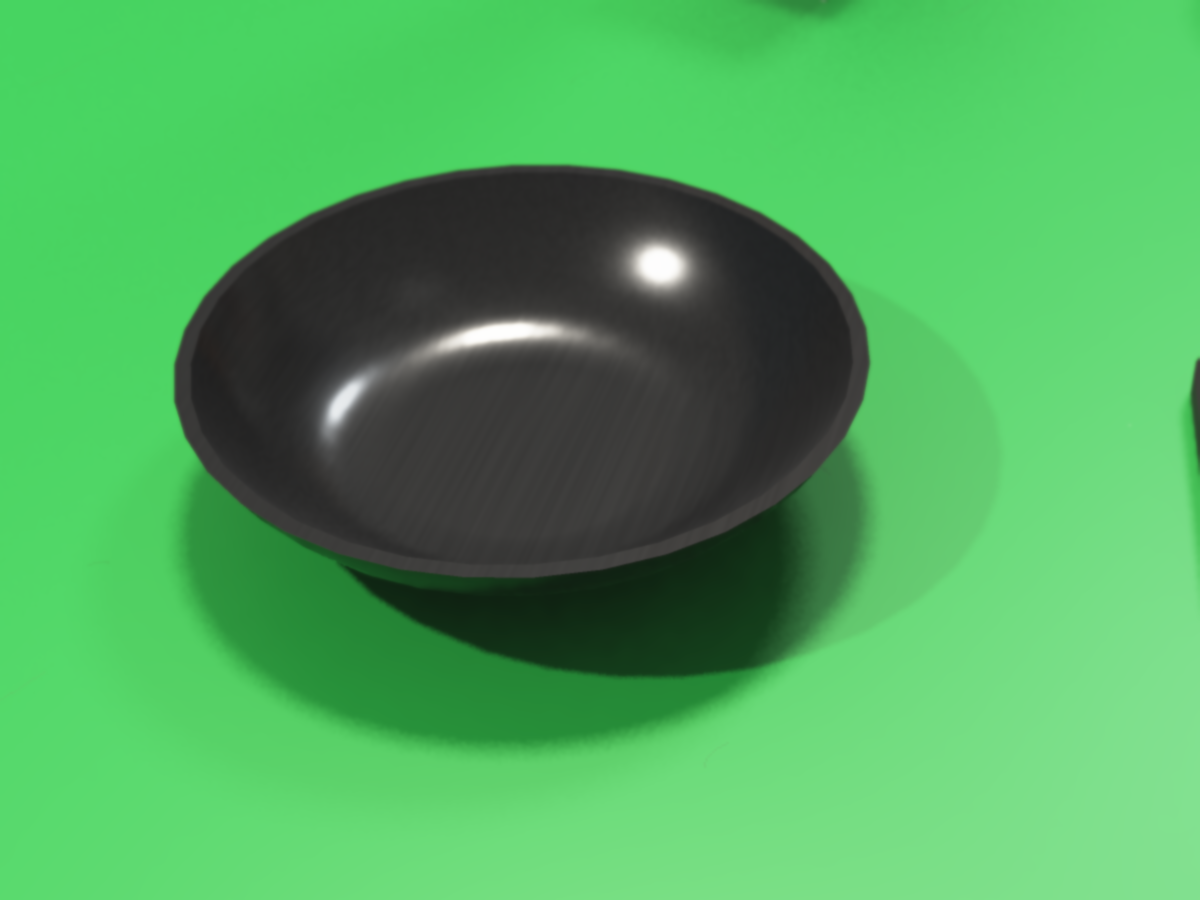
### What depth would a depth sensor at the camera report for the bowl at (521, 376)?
approximately 42.6 centimetres

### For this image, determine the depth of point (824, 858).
approximately 33.8 centimetres

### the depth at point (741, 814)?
approximately 34.5 centimetres

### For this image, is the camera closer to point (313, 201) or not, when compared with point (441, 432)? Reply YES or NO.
NO

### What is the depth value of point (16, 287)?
approximately 46.0 centimetres

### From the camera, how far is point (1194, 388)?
approximately 41.6 centimetres

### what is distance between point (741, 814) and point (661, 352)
approximately 11.2 centimetres

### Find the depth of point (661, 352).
approximately 42.8 centimetres

